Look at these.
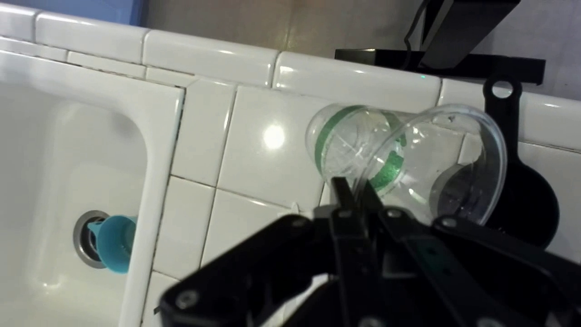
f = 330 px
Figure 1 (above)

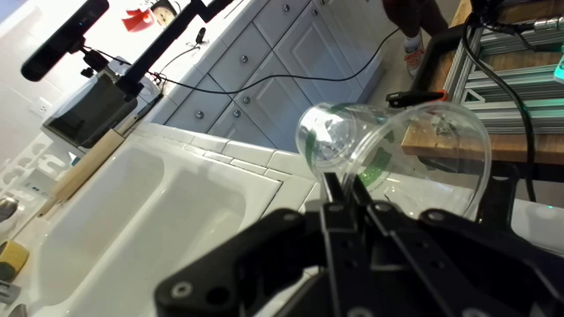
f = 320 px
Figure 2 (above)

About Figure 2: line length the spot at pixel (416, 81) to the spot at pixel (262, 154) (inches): 15.2
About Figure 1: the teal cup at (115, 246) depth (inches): 21.9
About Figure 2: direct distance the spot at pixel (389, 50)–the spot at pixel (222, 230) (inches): 76.2
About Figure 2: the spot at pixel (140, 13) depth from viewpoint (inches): 53.1
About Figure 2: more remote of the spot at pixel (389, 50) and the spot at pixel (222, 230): spot at pixel (389, 50)
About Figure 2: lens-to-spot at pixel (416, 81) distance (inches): 27.6
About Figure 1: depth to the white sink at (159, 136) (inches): 14.5
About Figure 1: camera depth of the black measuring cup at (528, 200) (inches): 9.6
